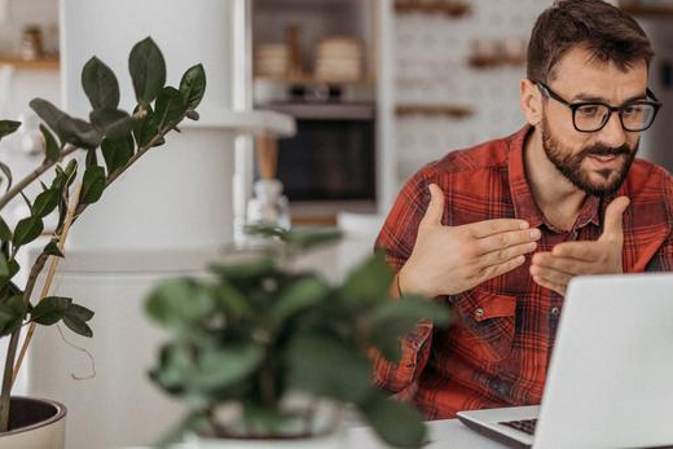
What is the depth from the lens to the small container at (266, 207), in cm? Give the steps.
Edges: (272, 179), (273, 225)
Physical size parallel to the image plane: about 16.6 cm
Size in the image = sqrt((273 - 272)^2 + (225 - 179)^2) = 46 px
Focal length: about 1040 px
Distance from the camera = focal length * physical size / size in the image = 1040 * 16.6 / 46 = 375.3 cm
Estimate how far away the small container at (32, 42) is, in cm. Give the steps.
Edges: (32, 24), (32, 60)
Physical size parallel to the image plane: about 19.2 cm
Size in the image = 60 - 24 = 36 px
Distance from the camera = focal length * physical size / size in the image = 1040 * 19.2 / 36 = 554.7 cm
